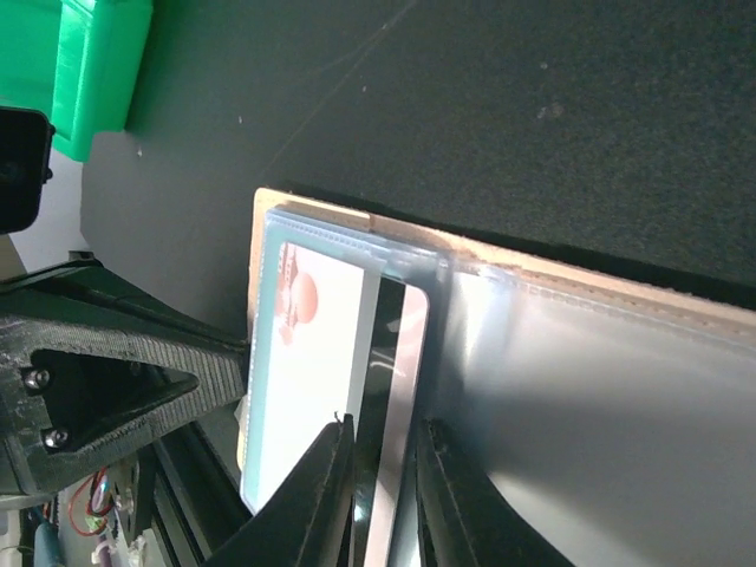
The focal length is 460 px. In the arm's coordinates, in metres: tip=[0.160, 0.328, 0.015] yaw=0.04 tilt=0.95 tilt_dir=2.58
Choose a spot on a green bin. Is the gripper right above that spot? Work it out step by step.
Green bin: at (69, 52)
Spot straight below the gripper: (386, 445)
Error right in the image ≈ -0.229 m
Error up in the image ≈ 0.169 m
Image right, in the arm's axes = (cos(yaw), sin(yaw)) = (cos(0.04), sin(0.04)) = (0.999, 0.040)
Image up, in the arm's axes = (-sin(yaw), cos(yaw)) = (-0.040, 0.999)
Move = error right × image right + error up × image up = -0.229 × (0.999, 0.040) + 0.169 × (-0.040, 0.999) = (-0.236, 0.160) m
New position = tip + move = (0.160, 0.328) + (-0.236, 0.160) = (-0.076, 0.488) m
Distance to move = √((-0.236)² + 0.160²) = 0.285 m
Lined up (within 0.02 m)? 0.285 ≥ 0.02, so no
